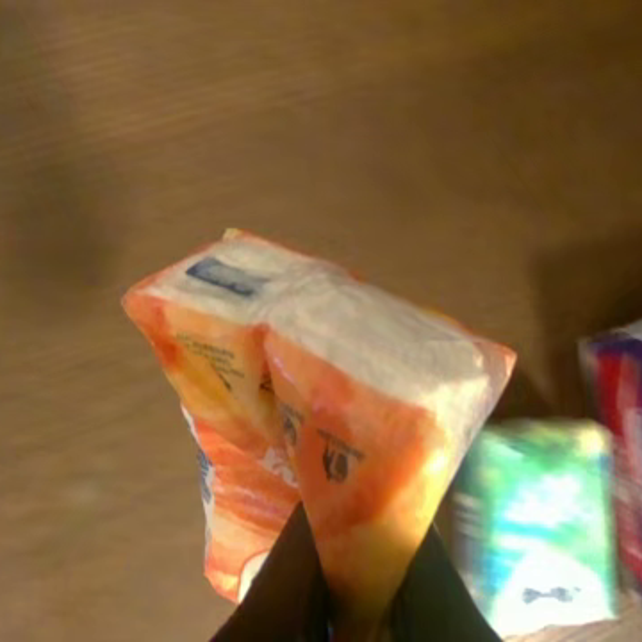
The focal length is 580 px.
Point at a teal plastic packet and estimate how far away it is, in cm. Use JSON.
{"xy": [534, 484], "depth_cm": 20.8}
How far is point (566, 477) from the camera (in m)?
0.210
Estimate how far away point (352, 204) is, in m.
0.222
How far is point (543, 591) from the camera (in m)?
0.206
